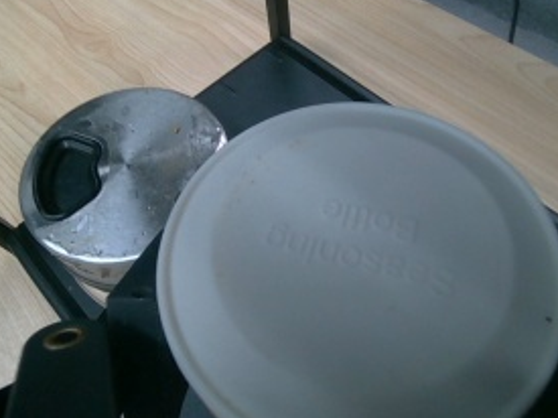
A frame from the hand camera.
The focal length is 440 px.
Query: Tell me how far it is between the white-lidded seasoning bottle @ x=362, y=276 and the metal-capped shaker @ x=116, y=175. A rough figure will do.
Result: 7 centimeters
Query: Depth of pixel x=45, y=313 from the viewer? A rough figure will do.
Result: 22 centimeters
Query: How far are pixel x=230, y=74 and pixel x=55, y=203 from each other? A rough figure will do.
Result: 19 centimeters
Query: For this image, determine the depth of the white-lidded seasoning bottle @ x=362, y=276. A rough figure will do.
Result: 7 centimeters
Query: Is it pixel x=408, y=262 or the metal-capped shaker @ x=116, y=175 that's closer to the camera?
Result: pixel x=408, y=262
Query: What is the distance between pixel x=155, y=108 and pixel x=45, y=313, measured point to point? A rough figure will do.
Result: 15 centimeters
